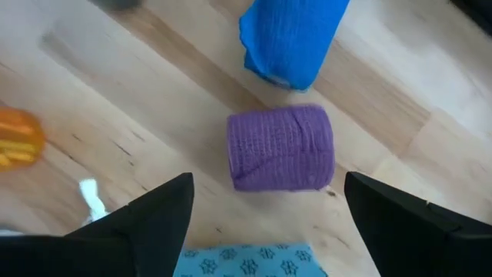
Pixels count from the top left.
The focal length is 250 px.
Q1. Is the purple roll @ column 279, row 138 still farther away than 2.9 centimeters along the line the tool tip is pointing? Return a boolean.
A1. False

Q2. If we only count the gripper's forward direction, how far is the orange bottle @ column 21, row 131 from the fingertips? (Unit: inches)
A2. 2.0 inches.

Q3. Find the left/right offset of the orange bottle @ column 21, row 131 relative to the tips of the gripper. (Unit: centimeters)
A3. Left: 15.5 centimeters.

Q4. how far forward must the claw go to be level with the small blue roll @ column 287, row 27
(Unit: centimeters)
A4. 3.6 centimeters.

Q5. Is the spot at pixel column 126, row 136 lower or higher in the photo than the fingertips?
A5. Higher.

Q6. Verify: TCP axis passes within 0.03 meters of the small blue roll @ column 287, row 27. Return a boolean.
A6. False

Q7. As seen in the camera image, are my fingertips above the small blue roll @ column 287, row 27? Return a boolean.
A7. False.

